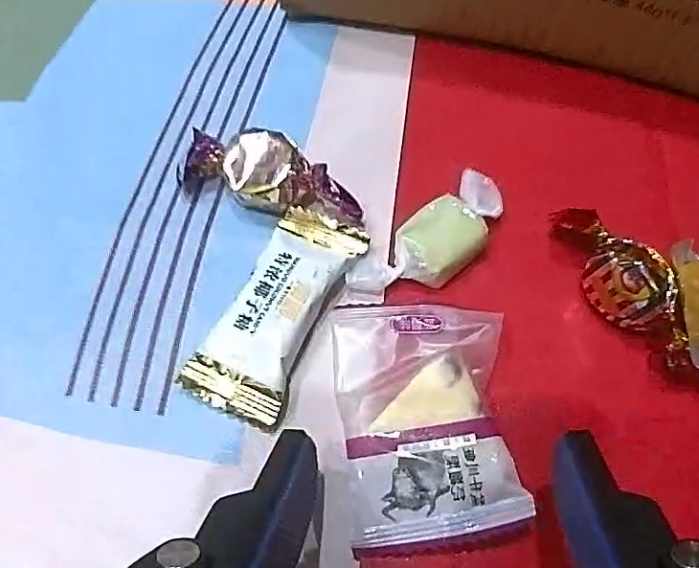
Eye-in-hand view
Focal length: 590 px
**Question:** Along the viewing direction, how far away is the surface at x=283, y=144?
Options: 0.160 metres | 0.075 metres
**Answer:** 0.160 metres

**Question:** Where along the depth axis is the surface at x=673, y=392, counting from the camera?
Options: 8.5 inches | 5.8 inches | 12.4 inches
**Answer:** 5.8 inches

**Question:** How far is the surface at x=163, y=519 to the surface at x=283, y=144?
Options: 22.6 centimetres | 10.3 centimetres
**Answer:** 10.3 centimetres

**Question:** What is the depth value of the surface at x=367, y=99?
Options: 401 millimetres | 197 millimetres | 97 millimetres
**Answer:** 197 millimetres

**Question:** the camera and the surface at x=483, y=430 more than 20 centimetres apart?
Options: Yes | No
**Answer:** No

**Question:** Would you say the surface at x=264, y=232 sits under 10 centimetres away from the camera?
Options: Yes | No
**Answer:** No

